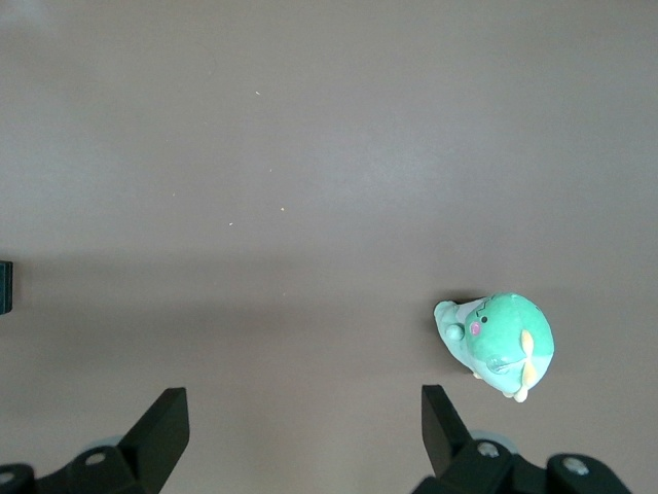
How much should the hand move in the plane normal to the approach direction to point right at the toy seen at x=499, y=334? It's 213 mm right and 78 mm down.
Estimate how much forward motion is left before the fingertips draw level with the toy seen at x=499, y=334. The toy seen at x=499, y=334 is 299 mm ahead.
